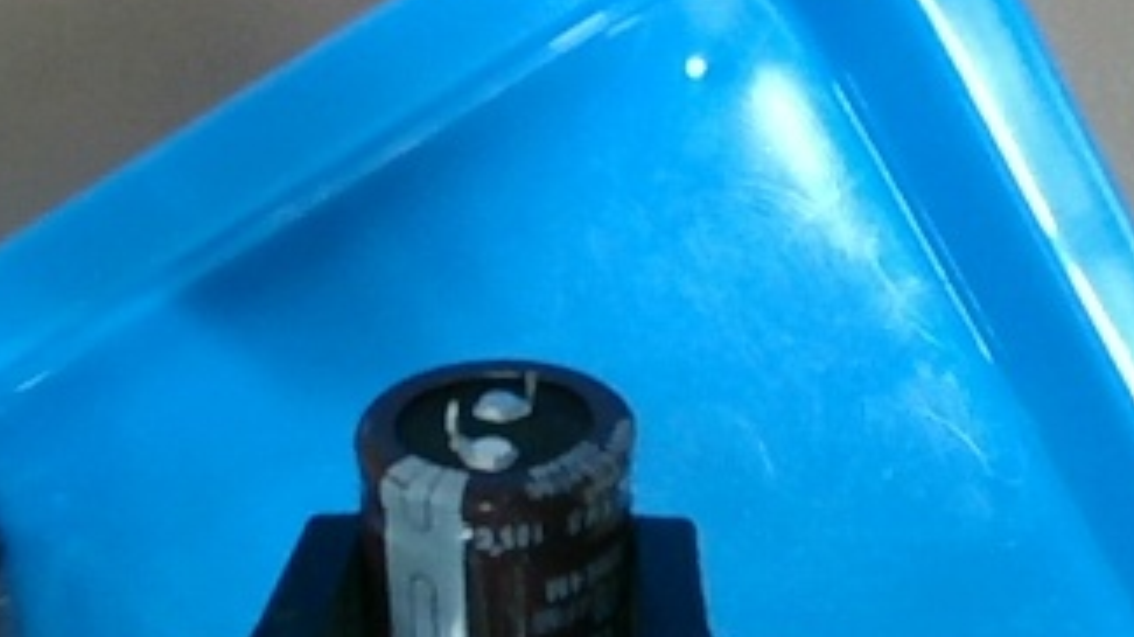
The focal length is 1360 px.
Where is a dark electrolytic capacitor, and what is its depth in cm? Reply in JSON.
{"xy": [495, 467], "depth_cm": 13.8}
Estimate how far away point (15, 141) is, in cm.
20.3
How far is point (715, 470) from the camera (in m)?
0.224
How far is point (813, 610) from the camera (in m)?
0.233
